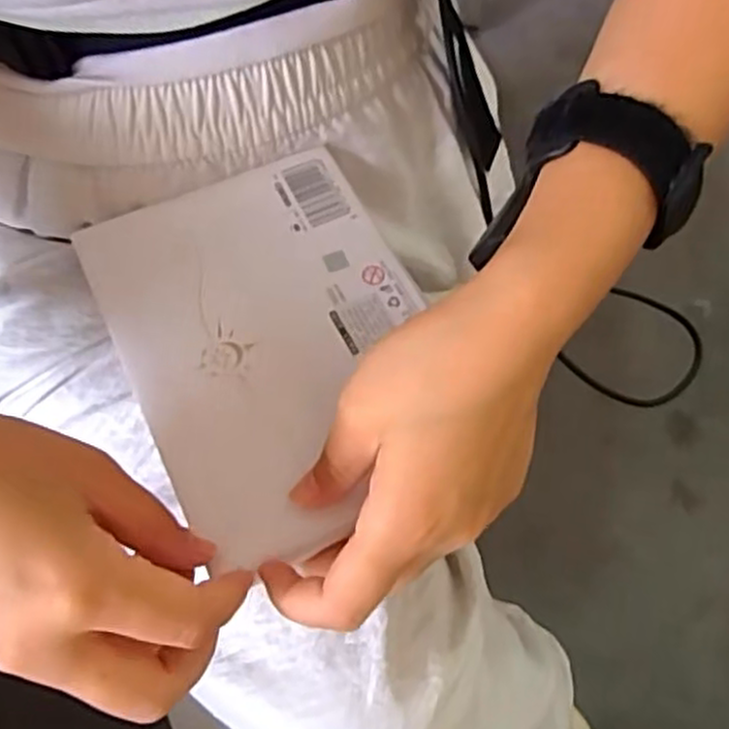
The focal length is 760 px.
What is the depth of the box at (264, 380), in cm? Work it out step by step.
Edge pixels: (204, 187), (348, 535)
Physical size ≈ 15.7 cm
Size in the image = sqrt((348 - 204)^2 + (535 - 187)^2) = 377 px
Depth = focal length * physical size / size in the image = 760 * 15.7 / 377 = 31.6 cm
